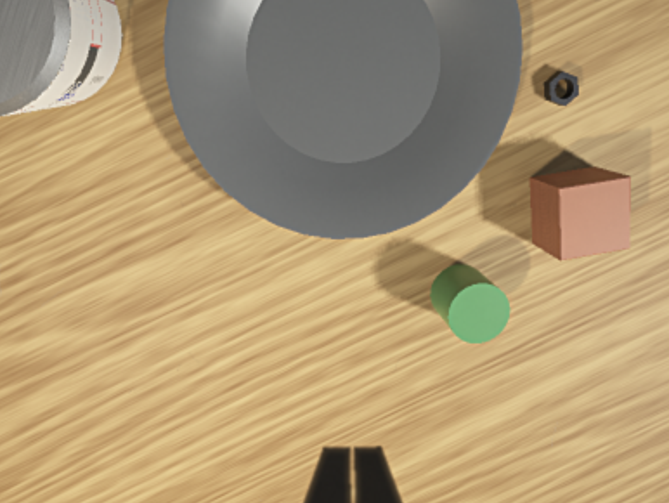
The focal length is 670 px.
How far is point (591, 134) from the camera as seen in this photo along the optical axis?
1.276 ft

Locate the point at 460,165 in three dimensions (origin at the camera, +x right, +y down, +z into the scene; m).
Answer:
(0.068, -0.046, 0.367)

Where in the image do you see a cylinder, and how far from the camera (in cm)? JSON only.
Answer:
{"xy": [470, 304], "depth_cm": 36.3}

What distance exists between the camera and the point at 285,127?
36.4 centimetres

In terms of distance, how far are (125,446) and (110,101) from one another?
0.663ft

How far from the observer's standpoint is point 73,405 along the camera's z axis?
392mm

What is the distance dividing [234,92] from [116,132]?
0.07 meters

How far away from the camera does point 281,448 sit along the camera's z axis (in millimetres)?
416

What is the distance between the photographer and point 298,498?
16.78 inches

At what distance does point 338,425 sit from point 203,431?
8.4 cm

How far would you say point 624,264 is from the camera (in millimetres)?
412

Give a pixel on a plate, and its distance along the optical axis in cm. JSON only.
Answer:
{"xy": [342, 54], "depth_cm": 35.8}

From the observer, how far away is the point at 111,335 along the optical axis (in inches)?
15.15

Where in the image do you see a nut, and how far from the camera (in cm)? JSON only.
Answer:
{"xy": [569, 92], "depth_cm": 37.7}

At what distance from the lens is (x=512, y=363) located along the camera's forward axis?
1.378ft

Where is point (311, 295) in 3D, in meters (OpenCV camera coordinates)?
(-0.014, 0.026, 0.393)

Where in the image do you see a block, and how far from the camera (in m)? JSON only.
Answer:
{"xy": [581, 212], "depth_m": 0.357}
